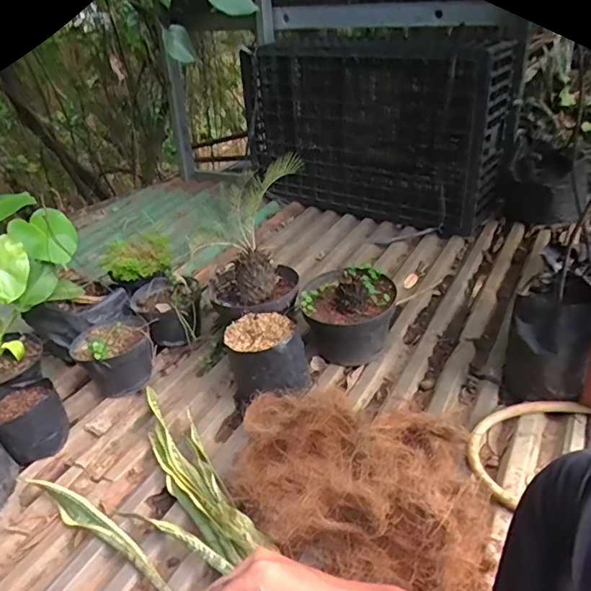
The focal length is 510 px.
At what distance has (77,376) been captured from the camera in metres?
1.212

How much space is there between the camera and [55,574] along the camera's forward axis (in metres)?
0.814

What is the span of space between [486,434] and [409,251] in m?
0.753

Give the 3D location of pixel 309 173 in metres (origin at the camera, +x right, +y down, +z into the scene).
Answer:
(0.050, -0.438, 1.836)

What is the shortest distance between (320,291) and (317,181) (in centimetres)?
78.1

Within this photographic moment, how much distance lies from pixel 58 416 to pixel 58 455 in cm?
7.5

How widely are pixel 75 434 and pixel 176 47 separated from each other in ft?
3.302

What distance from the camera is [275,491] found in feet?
2.579

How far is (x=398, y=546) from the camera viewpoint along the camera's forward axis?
2.268 ft

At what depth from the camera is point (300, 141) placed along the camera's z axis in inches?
73.82

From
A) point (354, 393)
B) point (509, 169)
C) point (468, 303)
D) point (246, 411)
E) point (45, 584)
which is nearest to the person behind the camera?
point (45, 584)

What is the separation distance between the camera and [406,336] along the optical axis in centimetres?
123.4

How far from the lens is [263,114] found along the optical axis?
1861mm

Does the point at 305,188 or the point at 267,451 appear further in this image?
the point at 305,188

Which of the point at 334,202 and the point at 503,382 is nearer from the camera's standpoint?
the point at 503,382

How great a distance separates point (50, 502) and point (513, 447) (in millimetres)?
833

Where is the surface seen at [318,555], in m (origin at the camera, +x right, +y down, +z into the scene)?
(0.033, 0.372, 0.732)

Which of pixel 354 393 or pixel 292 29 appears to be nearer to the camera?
pixel 354 393

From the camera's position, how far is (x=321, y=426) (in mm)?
854

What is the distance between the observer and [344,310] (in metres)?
1.095

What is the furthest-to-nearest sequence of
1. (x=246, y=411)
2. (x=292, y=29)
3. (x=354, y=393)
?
(x=292, y=29) → (x=354, y=393) → (x=246, y=411)

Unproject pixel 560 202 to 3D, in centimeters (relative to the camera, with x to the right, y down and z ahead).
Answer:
(76.6, -27.0, 148.1)

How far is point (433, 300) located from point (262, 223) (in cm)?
70.7
